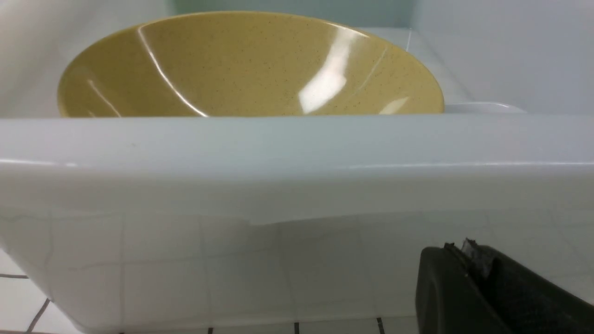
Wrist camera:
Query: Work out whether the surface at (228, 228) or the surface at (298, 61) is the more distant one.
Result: Ranking the surface at (228, 228) and the surface at (298, 61) by depth, the farther comes out as the surface at (298, 61).
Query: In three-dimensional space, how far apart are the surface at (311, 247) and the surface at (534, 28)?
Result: A string stretched from the surface at (311, 247) to the surface at (534, 28) would measure 12.4 in.
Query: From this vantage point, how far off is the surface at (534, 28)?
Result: From the lens, the surface at (534, 28) is about 14.1 in away.
